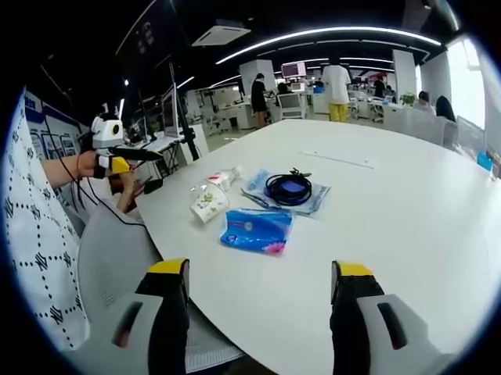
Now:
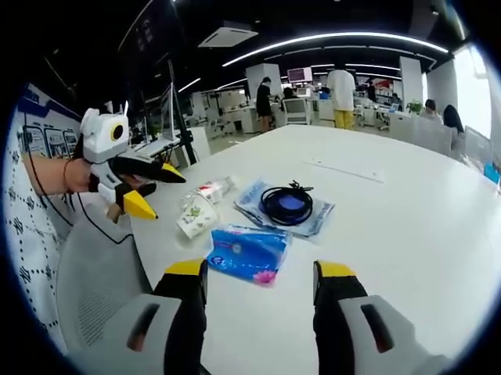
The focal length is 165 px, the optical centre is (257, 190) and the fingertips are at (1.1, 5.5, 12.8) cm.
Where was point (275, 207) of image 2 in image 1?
[279, 191]
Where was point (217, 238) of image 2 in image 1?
[231, 218]
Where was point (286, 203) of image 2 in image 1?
[288, 187]
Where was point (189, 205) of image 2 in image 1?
[201, 192]
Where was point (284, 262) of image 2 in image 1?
[290, 234]
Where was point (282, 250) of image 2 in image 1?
[289, 224]
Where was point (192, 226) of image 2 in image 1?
[206, 210]
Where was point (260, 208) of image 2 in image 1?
[265, 193]
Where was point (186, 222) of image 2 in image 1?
[201, 207]
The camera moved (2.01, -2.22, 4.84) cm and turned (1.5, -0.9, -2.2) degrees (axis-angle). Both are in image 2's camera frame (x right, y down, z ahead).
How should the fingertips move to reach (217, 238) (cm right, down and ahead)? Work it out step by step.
Same point in image 1: (231, 218)
Lens distortion: too large to triangulate
Depth: about 27.7 cm
Right of the camera: about -7.1 cm
Down from the camera: about 8.6 cm
From the fingertips = (right, down, depth) - fingertips = (-7.1, 8.6, 27.7) - (1.1, 5.5, 12.8) = (-8.2, 3.1, 14.9) cm
Would the fingertips close on that exact spot? no
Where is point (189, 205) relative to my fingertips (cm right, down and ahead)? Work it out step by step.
Same point in image 1: (201, 192)
Lens distortion: too large to triangulate
Depth: about 33.1 cm
Right of the camera: about -14.6 cm
Down from the camera: about 3.2 cm
From the fingertips = (right, down, depth) - fingertips = (-14.6, 3.2, 33.1) - (1.1, 5.5, 12.8) = (-15.7, -2.3, 20.3) cm
Would the fingertips close on that exact spot? no
